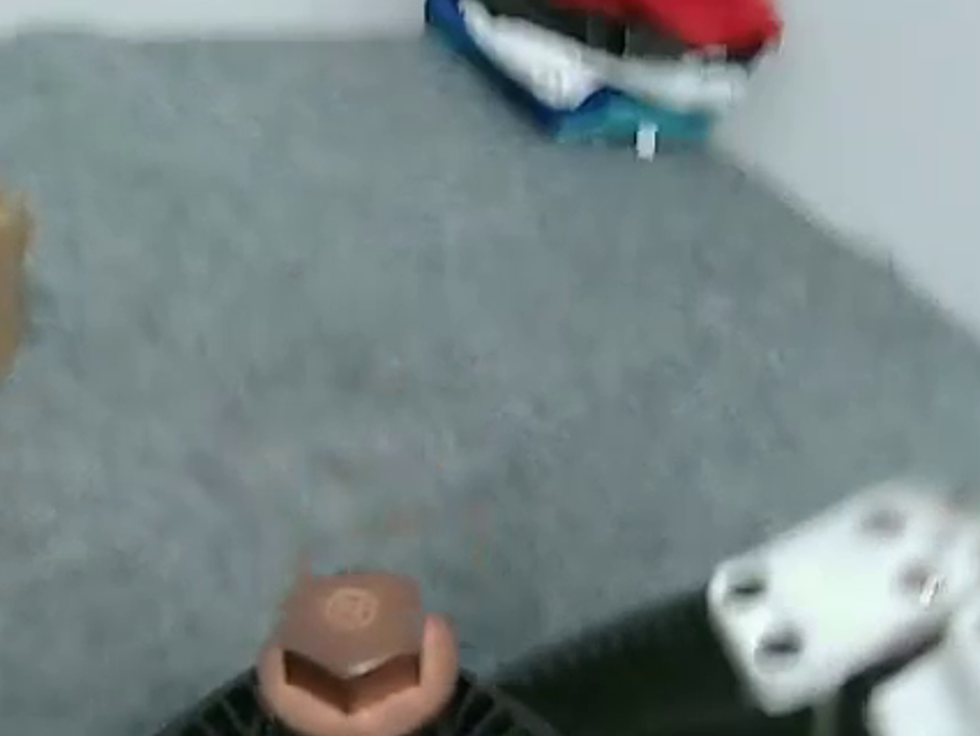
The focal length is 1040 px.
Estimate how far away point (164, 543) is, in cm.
25.7
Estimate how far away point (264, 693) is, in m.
0.116
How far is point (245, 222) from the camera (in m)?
0.321
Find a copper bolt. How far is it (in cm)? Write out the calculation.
Location: (356, 651)
Edges: (260, 674), (418, 730)
Span in pixels = √((418 − 260)² + (730 − 674)²) = 168 px
Physical span ≈ 1.8 cm
Distance from the camera = focal length × physical span ÷ span in pixels = 1040 × 1.8 ÷ 168 = 11.1 cm
